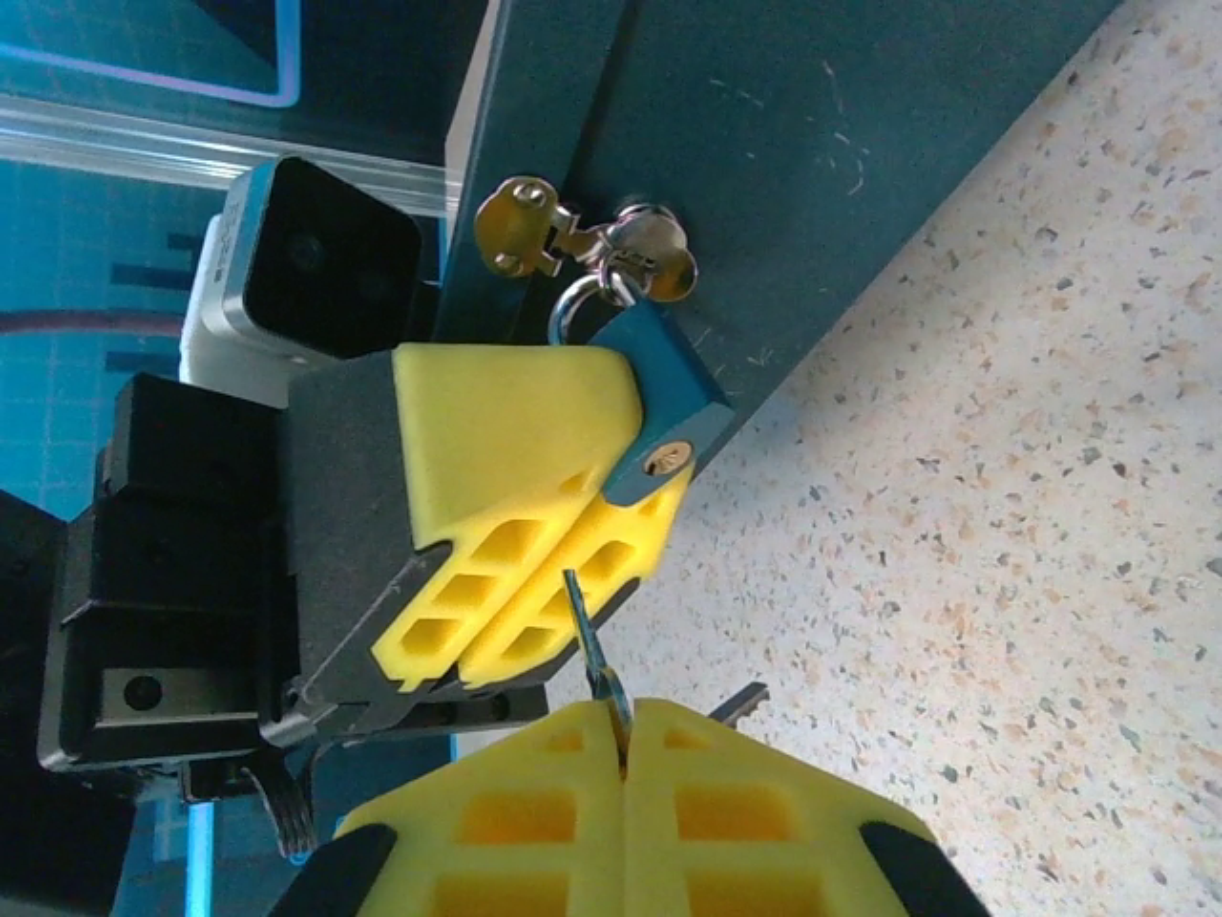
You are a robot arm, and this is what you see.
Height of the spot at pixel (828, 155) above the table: 5.6 centimeters
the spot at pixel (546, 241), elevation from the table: 9.1 centimeters
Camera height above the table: 12.8 centimeters
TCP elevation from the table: 9.0 centimeters
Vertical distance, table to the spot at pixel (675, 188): 7.5 centimeters
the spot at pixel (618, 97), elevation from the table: 8.9 centimeters
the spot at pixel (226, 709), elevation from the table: 13.9 centimeters
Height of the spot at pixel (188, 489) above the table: 14.7 centimeters
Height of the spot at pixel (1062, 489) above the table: 0.0 centimeters
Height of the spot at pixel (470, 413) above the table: 10.4 centimeters
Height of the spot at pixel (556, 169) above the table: 9.4 centimeters
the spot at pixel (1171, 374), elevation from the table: 0.0 centimeters
